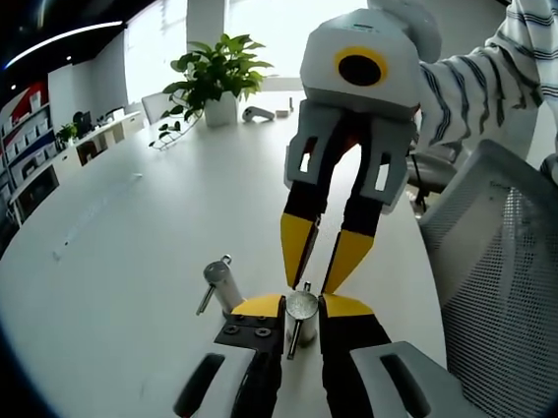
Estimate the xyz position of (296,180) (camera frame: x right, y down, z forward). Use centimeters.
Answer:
(1.1, -1.8, 13.3)

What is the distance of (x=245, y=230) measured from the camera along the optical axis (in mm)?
265

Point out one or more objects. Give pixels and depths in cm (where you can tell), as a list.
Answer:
- upright metal pin (302, 304): 11.7 cm
- thin cotter pin (292, 341)
- potted plant (216, 73): 58.2 cm
- grey mesh chair (500, 260)

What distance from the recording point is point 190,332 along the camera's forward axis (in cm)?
15.5

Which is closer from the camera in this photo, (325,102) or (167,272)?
(325,102)

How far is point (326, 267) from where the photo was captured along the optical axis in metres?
0.212

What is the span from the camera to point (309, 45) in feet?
0.278

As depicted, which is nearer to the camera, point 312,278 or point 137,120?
point 312,278

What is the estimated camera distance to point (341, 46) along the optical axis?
0.077 m

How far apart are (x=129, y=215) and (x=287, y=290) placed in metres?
0.304

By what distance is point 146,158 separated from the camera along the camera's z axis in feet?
1.708

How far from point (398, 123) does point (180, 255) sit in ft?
0.854

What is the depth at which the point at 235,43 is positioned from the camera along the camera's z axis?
0.543m

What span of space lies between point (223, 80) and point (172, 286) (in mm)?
653

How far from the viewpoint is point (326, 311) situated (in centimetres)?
9.0

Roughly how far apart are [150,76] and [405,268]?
3.953m

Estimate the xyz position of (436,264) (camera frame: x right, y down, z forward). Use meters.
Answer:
(0.208, 0.076, 0.213)
